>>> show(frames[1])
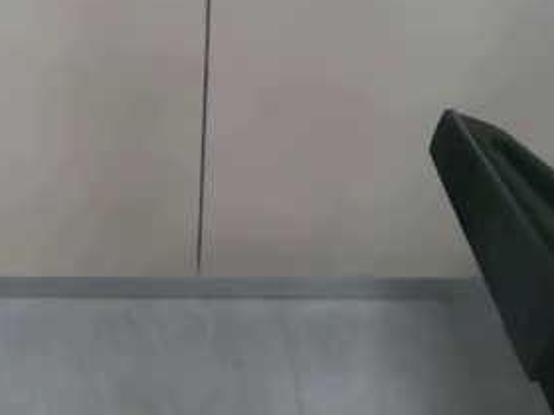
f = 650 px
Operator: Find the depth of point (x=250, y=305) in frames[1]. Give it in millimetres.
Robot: 904
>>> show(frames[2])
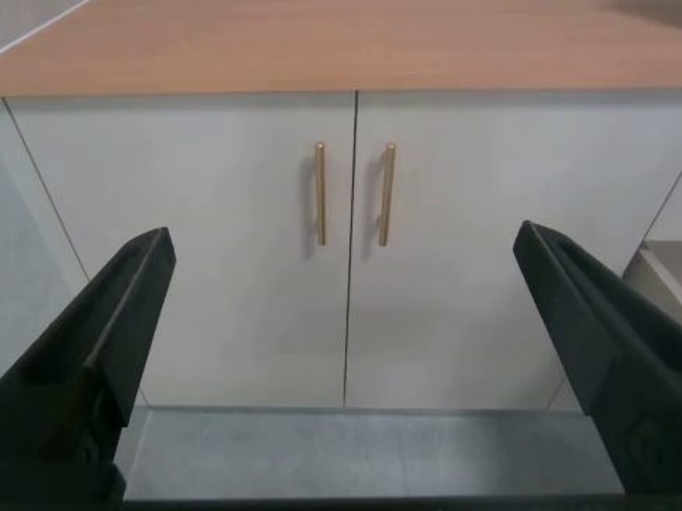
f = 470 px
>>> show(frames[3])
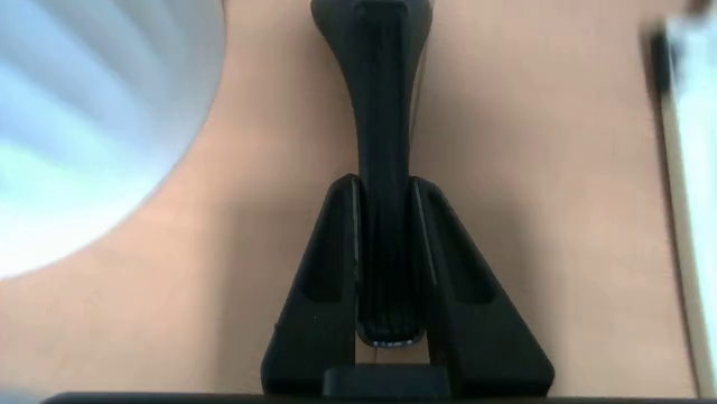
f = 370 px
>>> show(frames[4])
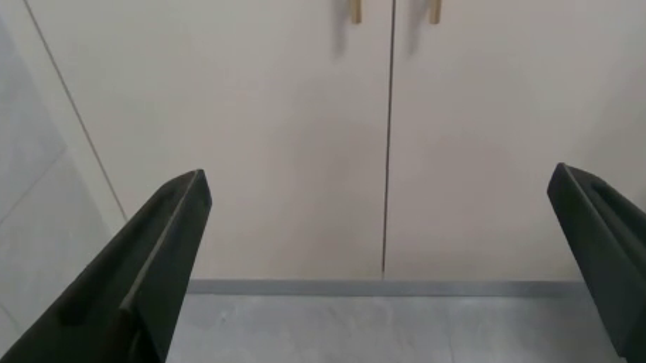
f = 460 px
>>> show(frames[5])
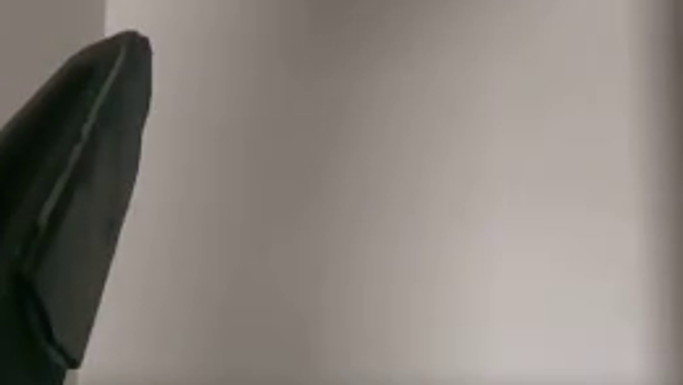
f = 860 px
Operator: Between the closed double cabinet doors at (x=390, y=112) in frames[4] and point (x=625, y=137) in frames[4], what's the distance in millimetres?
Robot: 303
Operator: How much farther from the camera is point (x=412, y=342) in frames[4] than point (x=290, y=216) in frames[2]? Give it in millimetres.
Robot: 187
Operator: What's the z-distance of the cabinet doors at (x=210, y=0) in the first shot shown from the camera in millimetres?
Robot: 536
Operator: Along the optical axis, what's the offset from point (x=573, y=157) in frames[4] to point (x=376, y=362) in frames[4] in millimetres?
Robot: 181
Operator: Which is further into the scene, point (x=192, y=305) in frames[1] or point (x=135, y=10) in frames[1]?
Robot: point (x=192, y=305) in frames[1]
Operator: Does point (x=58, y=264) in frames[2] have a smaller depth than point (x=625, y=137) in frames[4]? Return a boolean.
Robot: False
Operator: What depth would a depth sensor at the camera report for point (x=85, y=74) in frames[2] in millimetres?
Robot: 487
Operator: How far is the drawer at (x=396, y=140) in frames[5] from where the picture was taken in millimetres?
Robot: 485
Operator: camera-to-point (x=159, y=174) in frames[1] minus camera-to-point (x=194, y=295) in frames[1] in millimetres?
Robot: -224
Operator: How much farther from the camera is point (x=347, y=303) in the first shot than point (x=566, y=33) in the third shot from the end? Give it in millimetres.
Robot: 773
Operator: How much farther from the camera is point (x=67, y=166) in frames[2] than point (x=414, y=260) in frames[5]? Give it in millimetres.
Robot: 81
